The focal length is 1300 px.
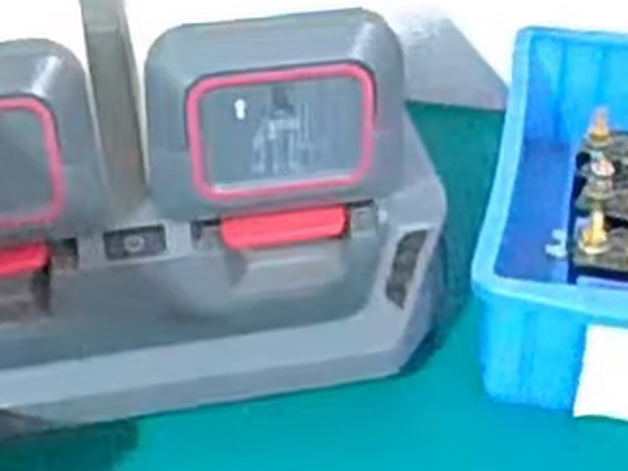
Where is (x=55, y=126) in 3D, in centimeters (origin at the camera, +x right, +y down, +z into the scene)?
(-10.5, -4.4, 53.6)

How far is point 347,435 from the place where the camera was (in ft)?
1.92

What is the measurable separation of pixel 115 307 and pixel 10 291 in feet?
0.15

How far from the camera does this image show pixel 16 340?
1.897ft

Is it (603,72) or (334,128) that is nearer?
(334,128)

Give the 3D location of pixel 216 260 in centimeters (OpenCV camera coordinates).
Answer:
(-4.3, 1.1, 58.3)

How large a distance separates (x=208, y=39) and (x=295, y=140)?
57 mm

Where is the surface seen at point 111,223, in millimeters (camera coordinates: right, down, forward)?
(-88, -5, 577)

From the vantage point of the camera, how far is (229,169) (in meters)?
0.56

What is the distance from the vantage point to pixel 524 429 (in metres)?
0.58

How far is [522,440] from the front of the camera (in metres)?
0.58

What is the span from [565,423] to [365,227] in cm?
12.6

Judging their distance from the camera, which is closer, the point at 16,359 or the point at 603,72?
the point at 16,359

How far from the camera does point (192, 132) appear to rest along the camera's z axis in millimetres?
543

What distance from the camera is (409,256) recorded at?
58.9cm

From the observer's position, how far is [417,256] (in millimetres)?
585

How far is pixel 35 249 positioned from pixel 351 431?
6.28 inches

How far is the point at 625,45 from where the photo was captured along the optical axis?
72.7cm

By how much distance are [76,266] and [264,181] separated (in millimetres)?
92

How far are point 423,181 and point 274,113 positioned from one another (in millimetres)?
88
